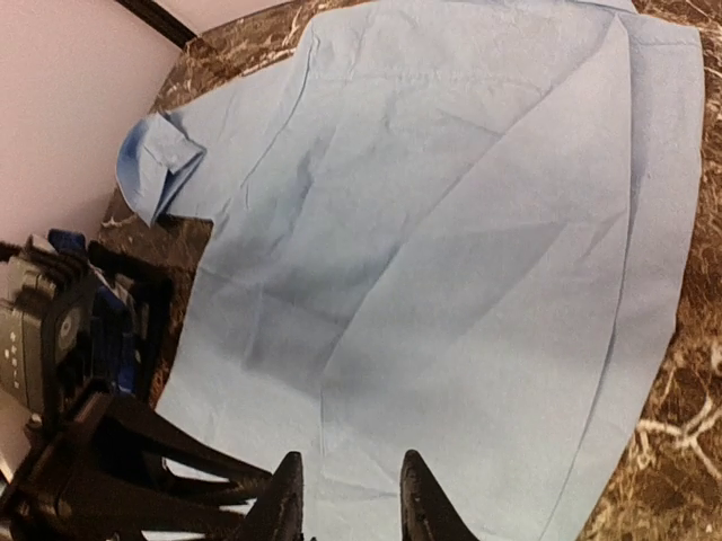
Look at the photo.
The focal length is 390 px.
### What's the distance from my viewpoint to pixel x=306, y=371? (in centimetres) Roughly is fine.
26 cm

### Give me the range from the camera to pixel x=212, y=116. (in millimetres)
416 mm

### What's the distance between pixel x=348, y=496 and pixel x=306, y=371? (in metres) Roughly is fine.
0.09 m

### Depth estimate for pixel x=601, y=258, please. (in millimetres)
183 mm

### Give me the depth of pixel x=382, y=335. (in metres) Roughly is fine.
0.24 m

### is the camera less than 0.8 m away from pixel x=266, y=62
Yes

